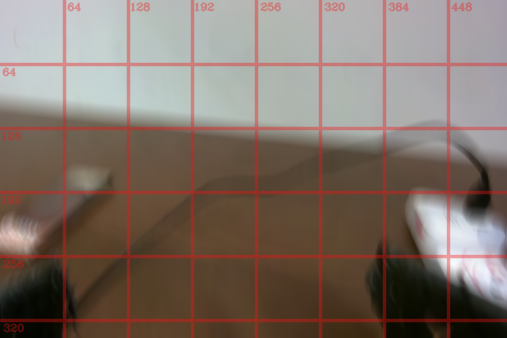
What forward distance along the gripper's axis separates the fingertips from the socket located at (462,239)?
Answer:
6.2 inches.
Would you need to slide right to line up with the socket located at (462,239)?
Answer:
Yes.
